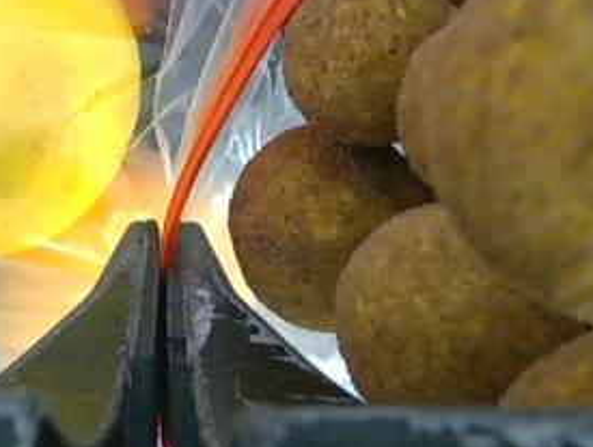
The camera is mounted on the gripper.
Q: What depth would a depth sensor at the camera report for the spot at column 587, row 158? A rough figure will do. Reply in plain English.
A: 60 mm or so.
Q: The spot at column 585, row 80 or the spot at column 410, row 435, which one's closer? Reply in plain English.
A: The nearer one is the spot at column 410, row 435.
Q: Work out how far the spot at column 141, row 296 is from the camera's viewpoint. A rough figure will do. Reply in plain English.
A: Around 107 mm.
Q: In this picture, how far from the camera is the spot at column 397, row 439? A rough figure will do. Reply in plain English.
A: It's about 35 mm away.
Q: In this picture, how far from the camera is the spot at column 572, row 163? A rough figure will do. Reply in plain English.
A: It's about 61 mm away.
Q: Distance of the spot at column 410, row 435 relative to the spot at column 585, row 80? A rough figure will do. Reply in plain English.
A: I'd say 34 mm.
